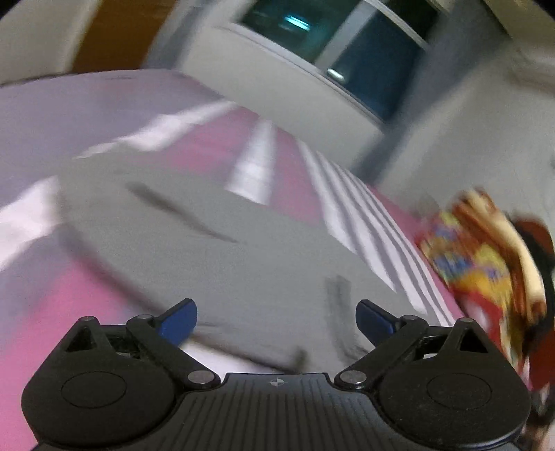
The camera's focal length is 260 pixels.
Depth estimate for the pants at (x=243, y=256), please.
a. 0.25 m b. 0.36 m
a.

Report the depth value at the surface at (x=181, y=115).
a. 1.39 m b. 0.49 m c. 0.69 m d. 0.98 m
b.

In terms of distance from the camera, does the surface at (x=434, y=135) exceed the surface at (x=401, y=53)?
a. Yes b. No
a.

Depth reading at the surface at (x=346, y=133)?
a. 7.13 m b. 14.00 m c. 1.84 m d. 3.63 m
c.

